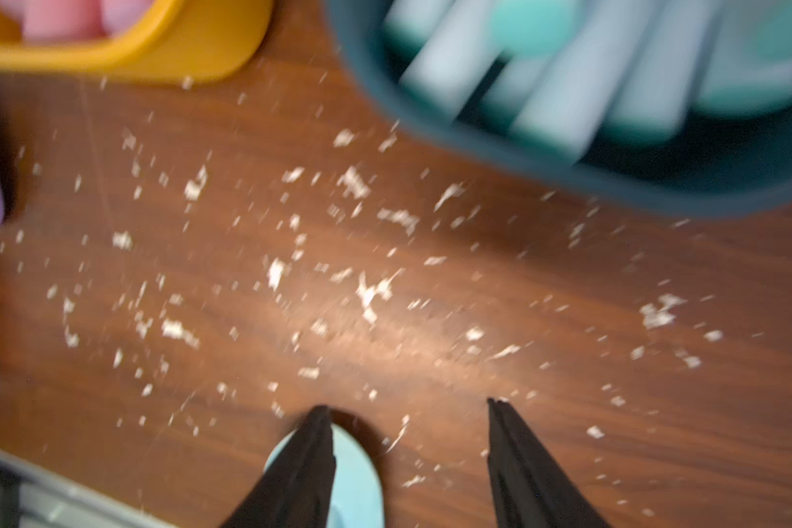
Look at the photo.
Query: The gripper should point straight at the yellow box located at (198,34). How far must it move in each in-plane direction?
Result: 9.2 cm to the left; 9.8 cm up
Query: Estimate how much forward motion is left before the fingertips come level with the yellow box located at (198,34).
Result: about 10.7 cm
